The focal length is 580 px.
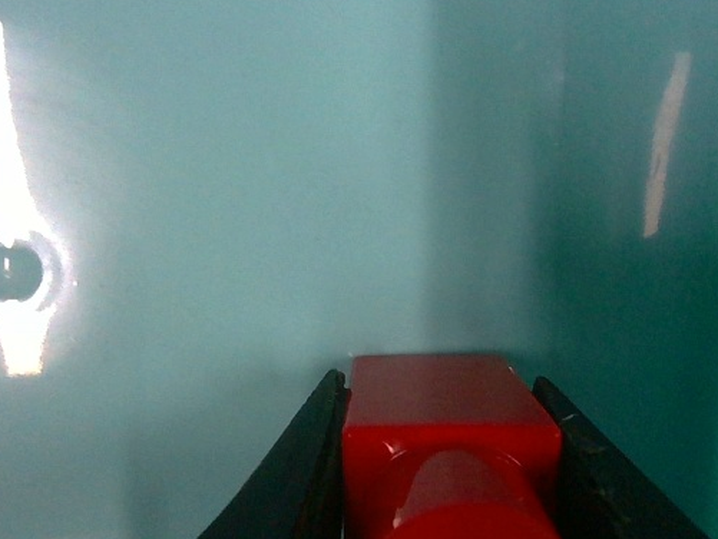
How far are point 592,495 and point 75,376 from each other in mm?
88

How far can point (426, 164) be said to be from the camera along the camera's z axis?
10.6cm

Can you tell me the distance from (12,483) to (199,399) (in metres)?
0.037

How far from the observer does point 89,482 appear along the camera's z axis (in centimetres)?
10.9

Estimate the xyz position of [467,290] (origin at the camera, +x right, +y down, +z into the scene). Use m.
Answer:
(0.021, 0.004, 0.109)

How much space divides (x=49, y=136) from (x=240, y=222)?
3.5cm

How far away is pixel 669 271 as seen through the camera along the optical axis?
0.360 ft

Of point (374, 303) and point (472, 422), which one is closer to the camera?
point (472, 422)

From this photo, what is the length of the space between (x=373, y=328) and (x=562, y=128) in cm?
5.2

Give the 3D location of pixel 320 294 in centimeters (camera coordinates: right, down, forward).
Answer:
(-0.7, 0.5, 10.7)

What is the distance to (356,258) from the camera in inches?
4.21

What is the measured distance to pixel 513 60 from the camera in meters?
0.106

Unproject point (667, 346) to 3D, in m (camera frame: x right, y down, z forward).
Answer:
(0.061, 0.015, 0.112)

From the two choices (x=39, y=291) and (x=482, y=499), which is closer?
(x=482, y=499)

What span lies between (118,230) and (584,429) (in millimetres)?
83

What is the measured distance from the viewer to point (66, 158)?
0.101 metres

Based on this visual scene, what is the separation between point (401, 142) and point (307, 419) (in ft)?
0.172

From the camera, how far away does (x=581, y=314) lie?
0.363 ft

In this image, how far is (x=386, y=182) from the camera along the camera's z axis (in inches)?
4.17

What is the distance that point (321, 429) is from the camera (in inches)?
3.20
